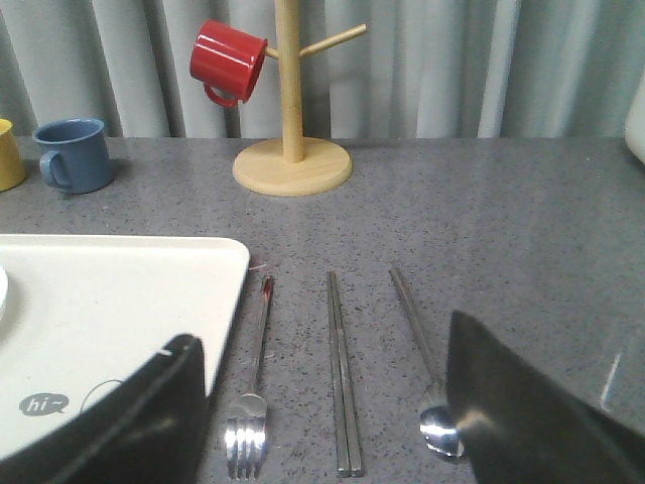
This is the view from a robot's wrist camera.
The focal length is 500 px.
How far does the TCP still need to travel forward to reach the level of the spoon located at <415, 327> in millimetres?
236
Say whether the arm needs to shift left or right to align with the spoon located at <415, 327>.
right
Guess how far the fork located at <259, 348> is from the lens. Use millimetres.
370
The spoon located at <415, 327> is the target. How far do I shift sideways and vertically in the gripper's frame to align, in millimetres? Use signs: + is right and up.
70, -134
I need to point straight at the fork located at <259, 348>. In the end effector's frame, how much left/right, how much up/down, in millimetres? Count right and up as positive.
-49, -141
